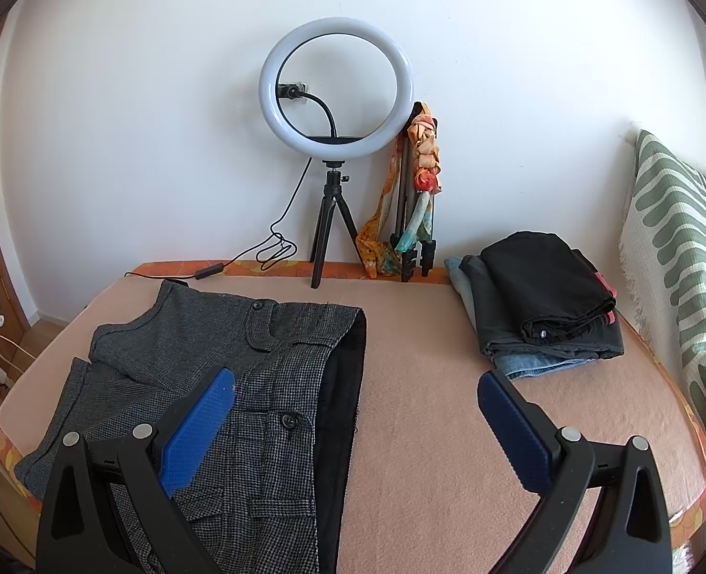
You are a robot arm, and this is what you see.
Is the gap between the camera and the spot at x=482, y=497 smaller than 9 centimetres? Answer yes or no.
no
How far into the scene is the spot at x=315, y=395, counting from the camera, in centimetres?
27.8
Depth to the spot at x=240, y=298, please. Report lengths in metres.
0.447
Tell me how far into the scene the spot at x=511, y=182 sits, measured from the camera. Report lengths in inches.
19.8
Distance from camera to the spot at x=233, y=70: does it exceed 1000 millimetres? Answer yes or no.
no
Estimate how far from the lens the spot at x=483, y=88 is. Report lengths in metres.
0.419
